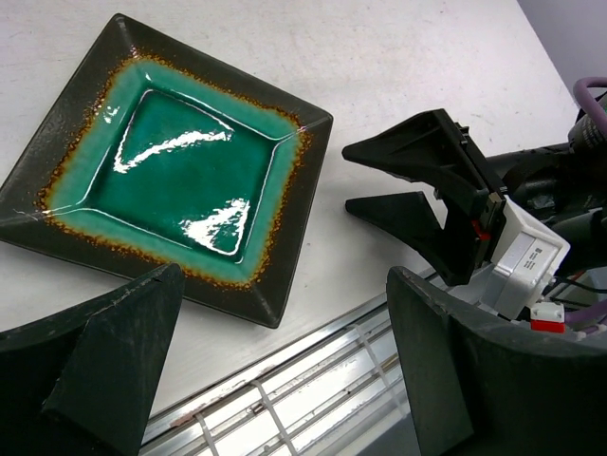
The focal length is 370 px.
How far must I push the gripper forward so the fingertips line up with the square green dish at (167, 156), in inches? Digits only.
6.1
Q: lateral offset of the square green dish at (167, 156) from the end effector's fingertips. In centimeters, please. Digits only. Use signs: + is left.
10.0
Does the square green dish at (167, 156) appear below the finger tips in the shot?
no
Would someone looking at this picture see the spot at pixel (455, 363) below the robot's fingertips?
yes
